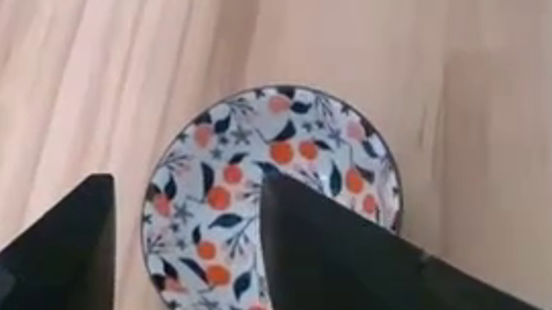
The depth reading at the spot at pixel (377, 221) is 30.9 centimetres.
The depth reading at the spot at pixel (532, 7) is 35.6 centimetres.
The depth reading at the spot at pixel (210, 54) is 41.5 centimetres.
